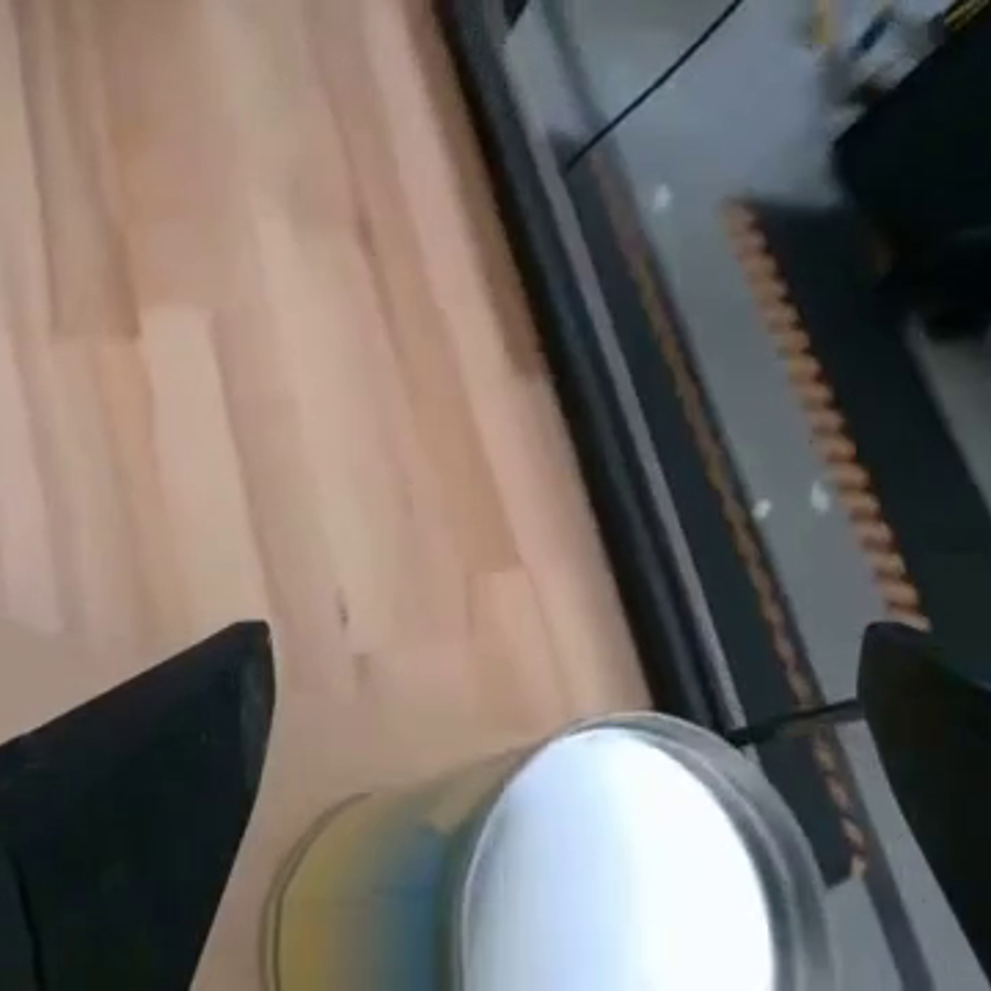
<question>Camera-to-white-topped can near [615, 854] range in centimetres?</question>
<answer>14.1</answer>
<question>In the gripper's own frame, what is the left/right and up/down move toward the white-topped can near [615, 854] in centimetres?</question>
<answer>0.8 to the right and 4.6 down</answer>
